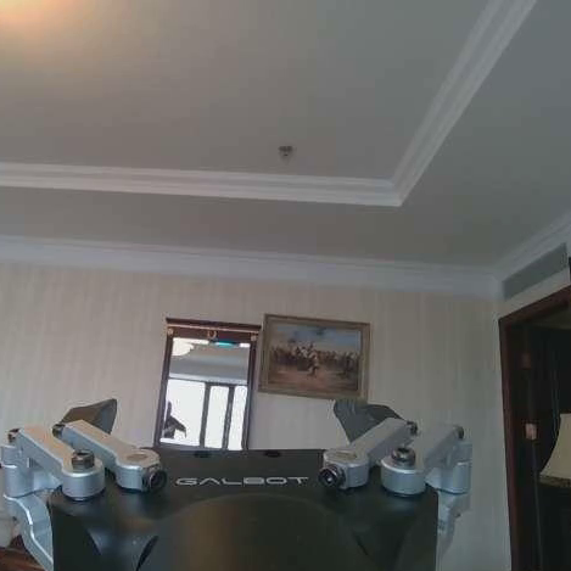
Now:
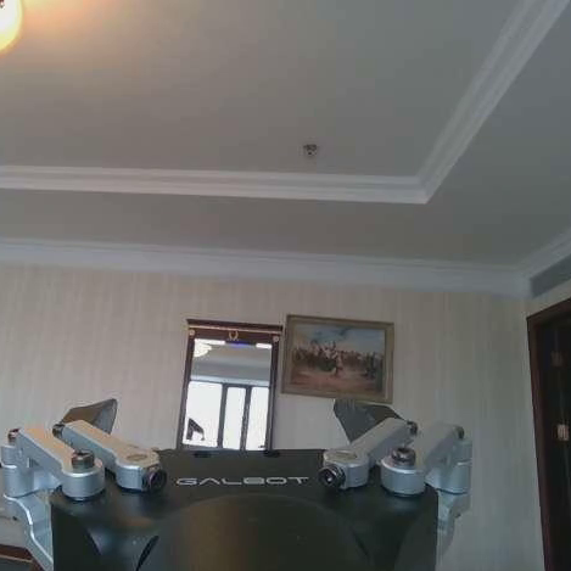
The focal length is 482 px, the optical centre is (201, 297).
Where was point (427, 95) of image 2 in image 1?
[398, 100]
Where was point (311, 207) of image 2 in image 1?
[288, 208]
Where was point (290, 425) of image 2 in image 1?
[266, 423]
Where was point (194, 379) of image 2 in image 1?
[172, 377]
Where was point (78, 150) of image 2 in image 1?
[56, 148]
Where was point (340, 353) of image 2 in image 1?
[317, 353]
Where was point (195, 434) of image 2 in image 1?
[177, 432]
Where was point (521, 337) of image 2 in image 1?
[493, 339]
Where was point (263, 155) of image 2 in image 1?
[240, 156]
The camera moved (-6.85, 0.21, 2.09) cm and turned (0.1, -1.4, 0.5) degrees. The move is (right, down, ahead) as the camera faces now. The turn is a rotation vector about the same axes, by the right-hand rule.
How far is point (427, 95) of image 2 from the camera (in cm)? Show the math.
Match in image 1: (398, 100)
Lens distortion: small
Corrected for the turn = (398, 100) rotated by (-0.1, 1.4, -0.5) degrees = (410, 97)
Shift in x = 410 − 427 = -17 px
Pixels from centre = 410 − 201 = 209 px
Depth = (focal length × move right − pixels from centre × move ahead) ÷ shift = (482 × (-6.85) − 209 × 2.09) ÷ (-17) = (-3301.7 − 436.81) ÷ (-17) = -3738.51 ÷ (-17) = 219.9 cm
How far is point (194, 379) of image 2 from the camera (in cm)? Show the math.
Match in image 1: (172, 377)
Lens distortion: small
Corrected for the turn = (172, 377) rotated by (-0.1, 1.4, -0.5) degrees = (185, 378)
Shift in x = 185 − 194 = -9 px, too small to triangulate
Depth by eye ≈ 366.8 cm
